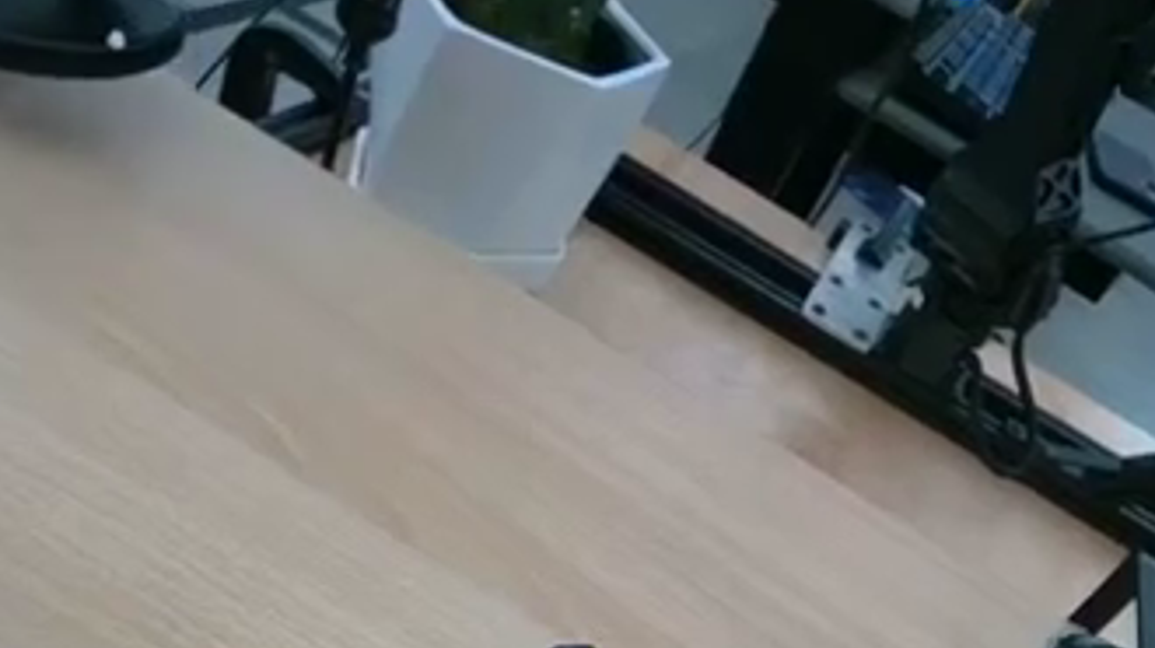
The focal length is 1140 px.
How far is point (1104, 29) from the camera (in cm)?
57.3
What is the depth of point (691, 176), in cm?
82.2
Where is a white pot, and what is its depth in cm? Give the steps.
Location: (502, 131)
Opposite edges: (389, 40), (612, 167)
Apparent size = √((612 − 389)² + (167 − 40)²) = 257 px
True size ≈ 12.1 cm
Depth = focal length × true size / apparent size = 1140 × 12.1 / 257 = 53.7 cm
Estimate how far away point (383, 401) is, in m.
0.284
